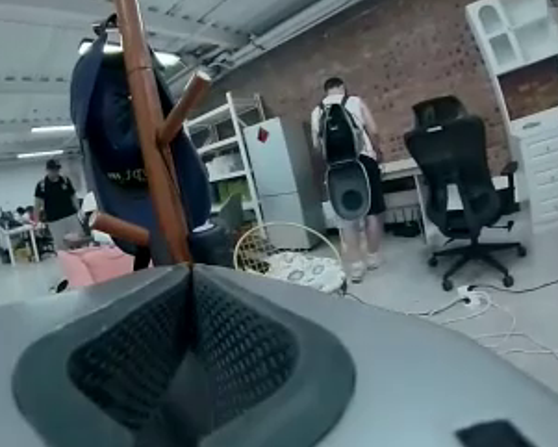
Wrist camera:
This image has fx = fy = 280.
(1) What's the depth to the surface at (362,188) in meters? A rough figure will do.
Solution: Approx. 2.1 m.
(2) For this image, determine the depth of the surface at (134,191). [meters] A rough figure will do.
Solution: Approx. 0.3 m.
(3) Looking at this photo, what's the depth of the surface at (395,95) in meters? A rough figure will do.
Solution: Approx. 2.8 m.
